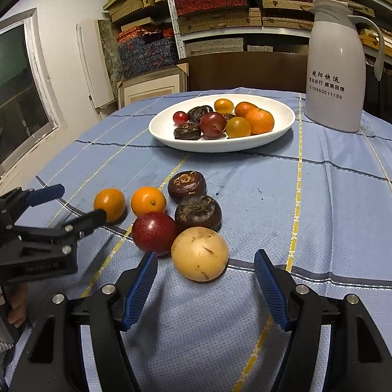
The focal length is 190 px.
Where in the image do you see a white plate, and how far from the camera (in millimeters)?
[283, 116], 282 millimeters

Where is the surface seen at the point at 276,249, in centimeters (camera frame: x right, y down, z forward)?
(6.7, 4.4, 14.0)

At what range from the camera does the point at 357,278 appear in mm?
98

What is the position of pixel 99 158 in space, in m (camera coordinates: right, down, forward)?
(-0.196, -0.078, 0.336)

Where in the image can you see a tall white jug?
(337, 65)

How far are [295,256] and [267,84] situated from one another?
1108 mm

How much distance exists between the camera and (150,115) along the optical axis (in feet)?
1.538

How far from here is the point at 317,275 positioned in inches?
4.44

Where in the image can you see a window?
[3,99]

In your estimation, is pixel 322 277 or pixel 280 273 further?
pixel 322 277

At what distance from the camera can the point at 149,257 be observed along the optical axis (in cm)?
10.4

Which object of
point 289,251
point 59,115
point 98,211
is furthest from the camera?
point 59,115

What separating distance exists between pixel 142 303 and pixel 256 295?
82 millimetres

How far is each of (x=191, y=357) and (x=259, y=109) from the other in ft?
0.994

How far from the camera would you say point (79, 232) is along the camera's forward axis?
0.420 ft

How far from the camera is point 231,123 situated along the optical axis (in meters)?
0.245

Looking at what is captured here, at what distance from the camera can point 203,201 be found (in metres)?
0.165

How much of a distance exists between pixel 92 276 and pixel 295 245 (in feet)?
0.627

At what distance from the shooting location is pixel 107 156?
1.088 ft

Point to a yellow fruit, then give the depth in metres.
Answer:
(200, 254), 0.119 metres

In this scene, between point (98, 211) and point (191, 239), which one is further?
point (98, 211)

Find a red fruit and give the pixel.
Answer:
[154,232]
